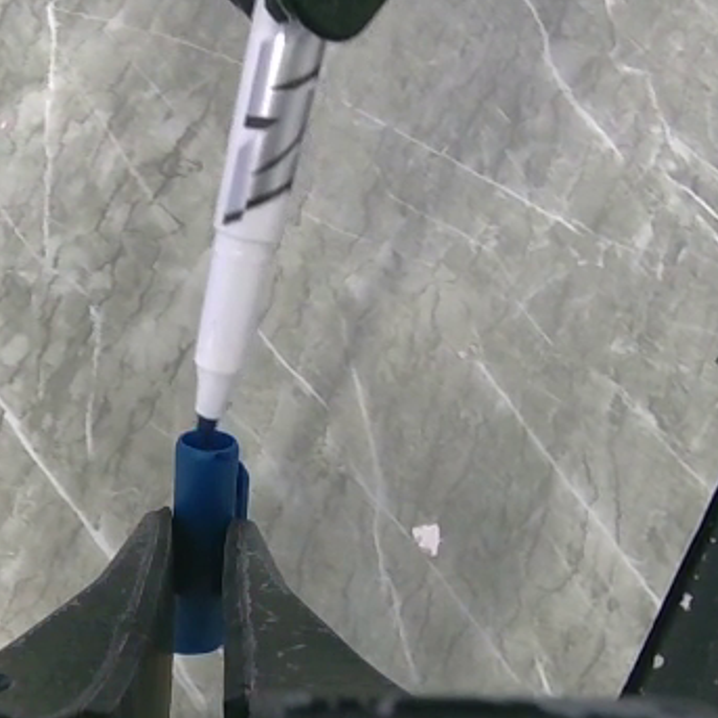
Along its longest axis, the marker at [281, 63] measures 2 inches.
